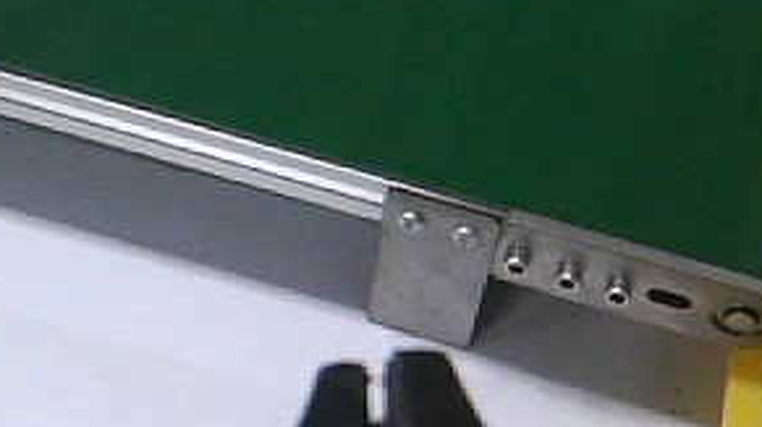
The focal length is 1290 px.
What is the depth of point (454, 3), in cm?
39.9
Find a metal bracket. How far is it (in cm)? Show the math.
Position in the image: (438, 242)
Opposite edges: (381, 255), (486, 281)
Apparent size = sqrt((486 - 381)**2 + (281 - 255)**2) = 108 px
True size ~ 3.1 cm
Distance = focal length * true size / apparent size = 1290 * 3.1 / 108 = 37.0 cm
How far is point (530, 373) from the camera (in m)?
0.399
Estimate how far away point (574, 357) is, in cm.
40.3
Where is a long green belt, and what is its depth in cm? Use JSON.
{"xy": [430, 37], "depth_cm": 38.9}
